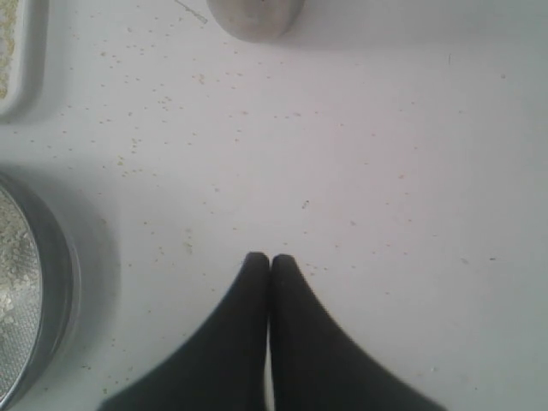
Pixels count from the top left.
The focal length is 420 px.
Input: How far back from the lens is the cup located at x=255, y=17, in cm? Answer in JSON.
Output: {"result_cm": 30.5}
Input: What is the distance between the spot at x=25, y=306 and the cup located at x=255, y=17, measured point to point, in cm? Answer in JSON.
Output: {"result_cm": 27.5}
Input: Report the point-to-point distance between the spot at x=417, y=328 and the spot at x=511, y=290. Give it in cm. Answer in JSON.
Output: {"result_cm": 7.3}
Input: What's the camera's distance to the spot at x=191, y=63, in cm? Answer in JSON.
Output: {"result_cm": 35.0}
